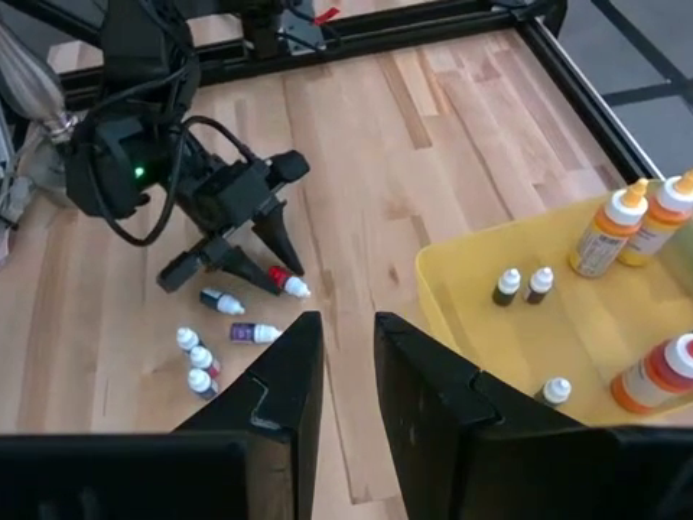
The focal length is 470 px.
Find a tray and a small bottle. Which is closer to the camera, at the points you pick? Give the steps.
Tray: at (576, 337), depth ≈ 42.3 cm
Small bottle: at (618, 218), depth ≈ 38.4 cm
Depths: 38.4 < 42.3
Closer to the camera: small bottle
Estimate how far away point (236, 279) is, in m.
0.495
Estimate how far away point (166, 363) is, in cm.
45.2
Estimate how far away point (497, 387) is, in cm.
7.1
